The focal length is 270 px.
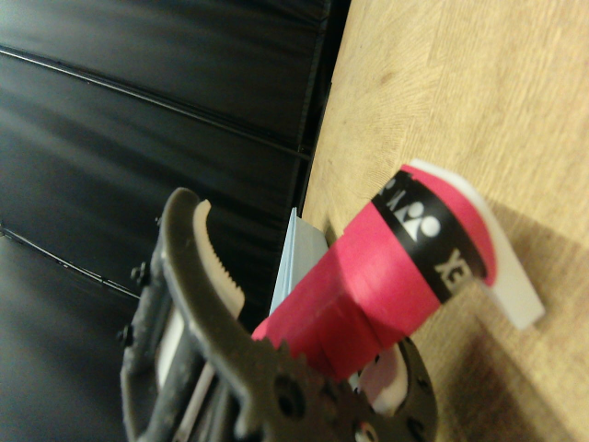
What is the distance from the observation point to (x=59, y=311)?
0.644m

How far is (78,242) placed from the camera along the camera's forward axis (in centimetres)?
67.8

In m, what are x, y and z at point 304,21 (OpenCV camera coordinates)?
(0.067, -0.469, 0.715)

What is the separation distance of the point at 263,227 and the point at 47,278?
0.544m

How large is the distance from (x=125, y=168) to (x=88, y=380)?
491 mm

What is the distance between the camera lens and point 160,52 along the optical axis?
69.5cm

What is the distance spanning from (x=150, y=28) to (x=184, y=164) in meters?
0.361

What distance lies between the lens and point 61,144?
0.687 metres

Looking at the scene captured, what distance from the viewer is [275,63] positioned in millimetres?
710

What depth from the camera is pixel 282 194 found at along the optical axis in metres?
0.700

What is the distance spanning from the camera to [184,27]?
2.294ft

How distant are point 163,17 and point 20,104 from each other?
435 mm

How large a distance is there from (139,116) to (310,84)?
445 mm

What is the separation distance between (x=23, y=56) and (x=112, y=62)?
240 mm

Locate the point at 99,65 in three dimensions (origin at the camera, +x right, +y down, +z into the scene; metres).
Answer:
(-0.452, -0.340, 0.687)

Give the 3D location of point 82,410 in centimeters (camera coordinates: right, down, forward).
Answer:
(-43.3, 46.3, 59.2)

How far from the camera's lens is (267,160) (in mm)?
701

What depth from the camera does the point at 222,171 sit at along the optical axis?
694 mm
